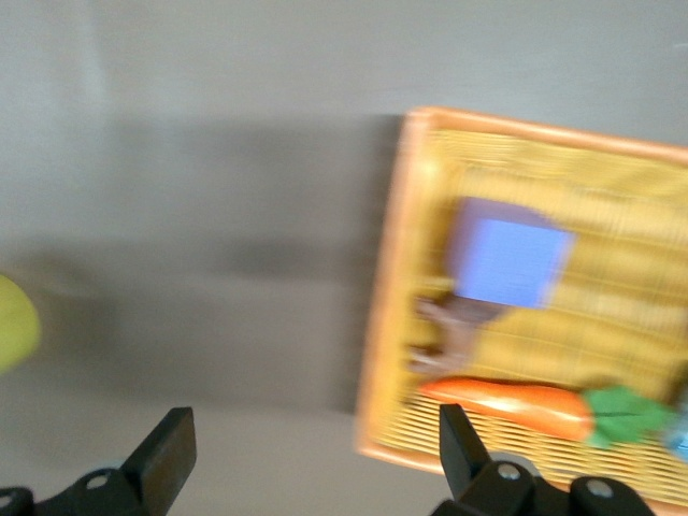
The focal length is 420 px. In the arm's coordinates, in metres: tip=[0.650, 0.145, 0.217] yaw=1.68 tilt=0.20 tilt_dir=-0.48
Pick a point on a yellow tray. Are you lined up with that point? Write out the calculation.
Yellow tray: pixel (391, 280)
Going straight down, the gripper lands at: (358, 260)
Offset right in the image ~ 0.029 m
Offset up in the image ~ 0.005 m, after correcting for the viewing angle (in raw pixels, the point is below the landing spot)
Image right, in the arm's axes = (cos(yaw), sin(yaw)) = (cos(1.68), sin(1.68)) = (-0.109, 0.994)
Image up, in the arm's axes = (-sin(yaw), cos(yaw)) = (-0.994, -0.109)
Move = offset right * image right + offset up * image up = 0.029 * (-0.109, 0.994) + 0.005 * (-0.994, -0.109) = (-0.008, 0.028) m
Goal = tip + move = (0.650, 0.145) + (-0.008, 0.028) = (0.642, 0.173) m
Distance to move = sqrt((-0.008)**2 + 0.028**2) = 0.029 m
Lined up (within 0.02 m)? 0.029 >= 0.02, so no
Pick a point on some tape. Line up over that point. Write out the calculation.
Tape: pixel (12, 324)
Going straight down, the gripper lands at: (358, 260)
Offset right in the image ~ -0.331 m
Offset up in the image ~ -0.062 m
Image right, in the arm's axes = (cos(yaw), sin(yaw)) = (cos(1.68), sin(1.68)) = (-0.109, 0.994)
Image up, in the arm's axes = (-sin(yaw), cos(yaw)) = (-0.994, -0.109)
Move = offset right * image right + offset up * image up = -0.331 * (-0.109, 0.994) + (-0.062) * (-0.994, -0.109) = (0.098, -0.322) m
Goal = tip + move = (0.650, 0.145) + (0.098, -0.322) = (0.748, -0.177) m
Distance to move = sqrt(0.098**2 + (-0.322)**2) = 0.337 m
Lined up to begin with (within 0.02 m)? 0.337 >= 0.02, so no
